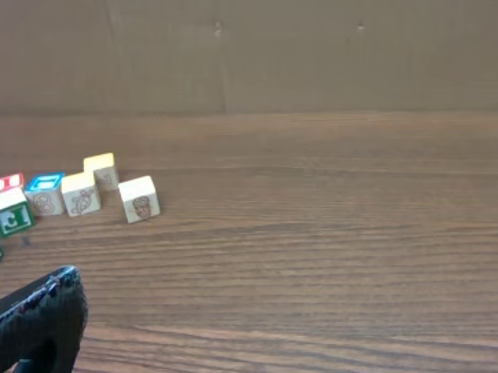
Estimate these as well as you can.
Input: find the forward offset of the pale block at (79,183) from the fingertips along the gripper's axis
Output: about 30.1 centimetres
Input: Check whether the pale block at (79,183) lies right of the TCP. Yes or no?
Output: no
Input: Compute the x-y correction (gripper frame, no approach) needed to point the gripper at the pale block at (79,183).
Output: left 21.6 centimetres / down 15.9 centimetres
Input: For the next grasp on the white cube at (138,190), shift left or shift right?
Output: left
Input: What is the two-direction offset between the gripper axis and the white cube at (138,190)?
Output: left 15.3 centimetres / down 15.7 centimetres
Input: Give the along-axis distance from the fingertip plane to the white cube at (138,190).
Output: about 28.7 centimetres
